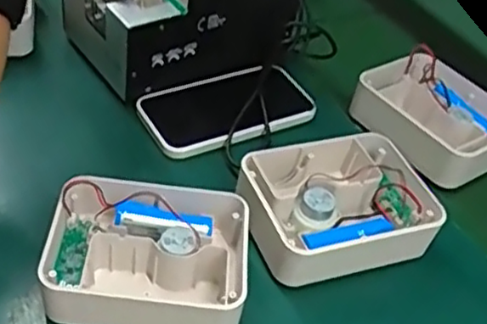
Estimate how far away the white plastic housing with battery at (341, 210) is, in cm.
47.8
